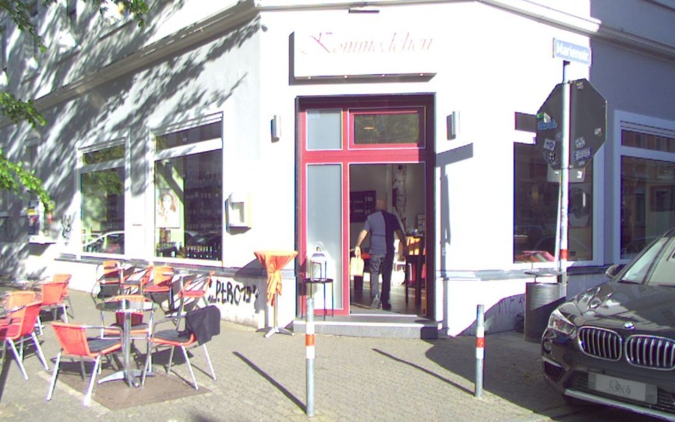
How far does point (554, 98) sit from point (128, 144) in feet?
26.5

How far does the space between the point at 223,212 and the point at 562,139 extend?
4937mm

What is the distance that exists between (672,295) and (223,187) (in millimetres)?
6255

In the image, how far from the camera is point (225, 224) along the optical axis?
9.69 metres

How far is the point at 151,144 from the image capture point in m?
11.5

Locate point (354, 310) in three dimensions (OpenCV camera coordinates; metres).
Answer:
(0.24, 1.43, 9.50)

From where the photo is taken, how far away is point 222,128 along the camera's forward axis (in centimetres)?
979

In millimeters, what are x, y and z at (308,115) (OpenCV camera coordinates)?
(-442, -1355, 9405)

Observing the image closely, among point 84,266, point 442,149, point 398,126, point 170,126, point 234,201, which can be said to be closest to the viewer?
point 442,149

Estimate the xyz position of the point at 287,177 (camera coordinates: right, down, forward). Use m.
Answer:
(-0.72, -0.46, 9.05)

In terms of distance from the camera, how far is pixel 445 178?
8.94 metres

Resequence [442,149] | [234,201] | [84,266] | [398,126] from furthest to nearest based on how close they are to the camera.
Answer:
[84,266] > [398,126] > [234,201] > [442,149]

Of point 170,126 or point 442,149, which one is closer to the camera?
point 442,149

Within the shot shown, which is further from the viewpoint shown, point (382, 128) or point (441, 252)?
point (382, 128)

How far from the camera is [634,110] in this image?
11.4m

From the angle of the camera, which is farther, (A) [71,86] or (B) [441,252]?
(A) [71,86]

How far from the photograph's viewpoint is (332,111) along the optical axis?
933 centimetres

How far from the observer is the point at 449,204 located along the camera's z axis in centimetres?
892

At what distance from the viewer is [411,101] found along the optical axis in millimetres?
9247

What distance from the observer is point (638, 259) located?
6534 mm

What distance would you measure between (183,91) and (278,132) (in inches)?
105

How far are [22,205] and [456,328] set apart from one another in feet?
42.8

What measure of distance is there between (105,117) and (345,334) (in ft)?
24.4
